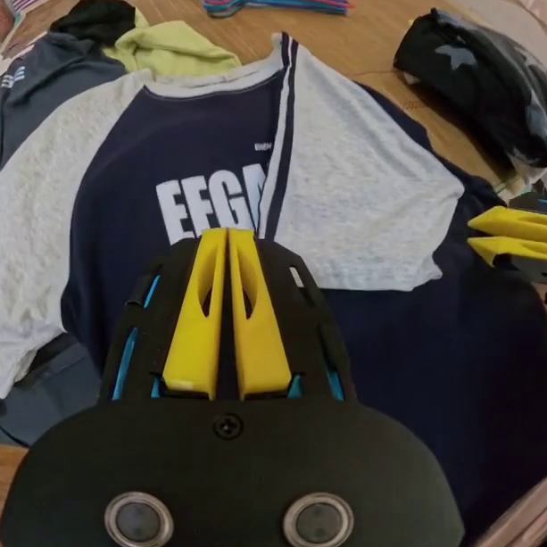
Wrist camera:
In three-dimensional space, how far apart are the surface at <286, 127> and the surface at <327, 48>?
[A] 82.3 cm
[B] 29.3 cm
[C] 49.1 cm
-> [B] 29.3 cm
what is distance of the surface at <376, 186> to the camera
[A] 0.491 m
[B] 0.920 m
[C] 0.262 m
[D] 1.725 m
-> [C] 0.262 m
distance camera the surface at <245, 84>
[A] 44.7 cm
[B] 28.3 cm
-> [B] 28.3 cm
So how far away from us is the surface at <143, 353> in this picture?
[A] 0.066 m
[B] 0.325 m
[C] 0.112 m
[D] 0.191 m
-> [A] 0.066 m
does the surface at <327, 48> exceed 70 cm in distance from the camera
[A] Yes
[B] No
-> [B] No
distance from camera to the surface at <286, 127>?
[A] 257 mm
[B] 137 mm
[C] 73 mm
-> [A] 257 mm
